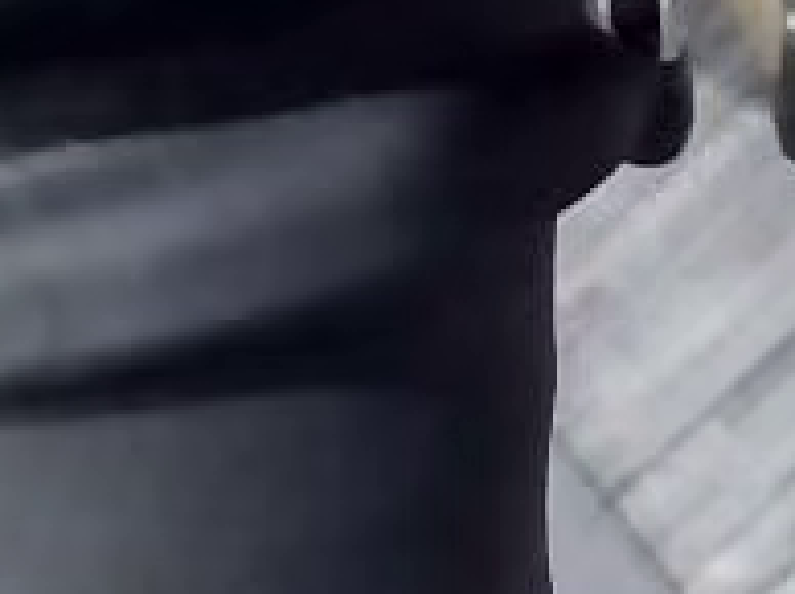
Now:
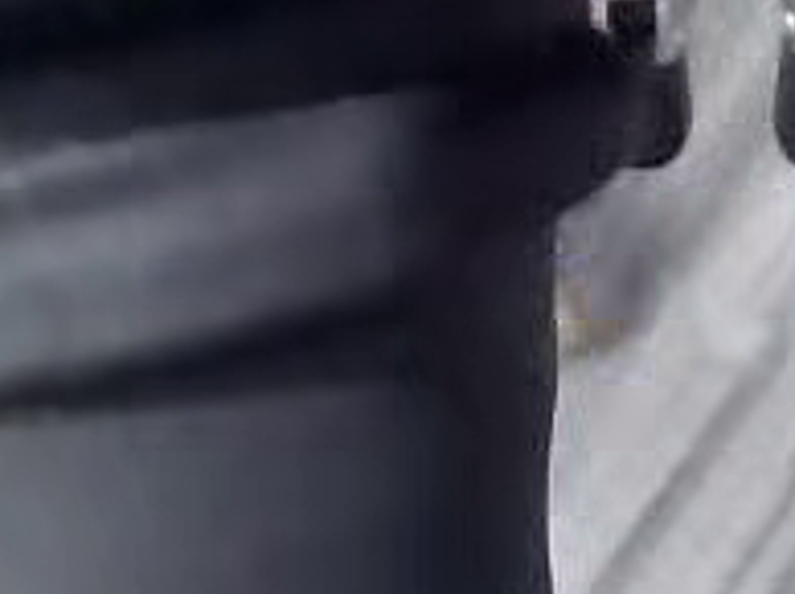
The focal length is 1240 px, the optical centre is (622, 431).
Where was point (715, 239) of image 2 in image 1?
out of view
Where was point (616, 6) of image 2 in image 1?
on the gripper
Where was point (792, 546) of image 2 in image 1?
out of view
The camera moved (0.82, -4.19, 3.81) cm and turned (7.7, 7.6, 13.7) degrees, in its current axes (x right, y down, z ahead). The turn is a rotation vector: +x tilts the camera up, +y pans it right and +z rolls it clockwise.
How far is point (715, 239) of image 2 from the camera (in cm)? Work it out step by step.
In image 1: out of view, so can't triangulate
Depth ≈ 64.6 cm
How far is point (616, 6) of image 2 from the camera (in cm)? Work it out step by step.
In image 1: it moves with the camera, so can't triangulate
Depth ≈ 14.3 cm
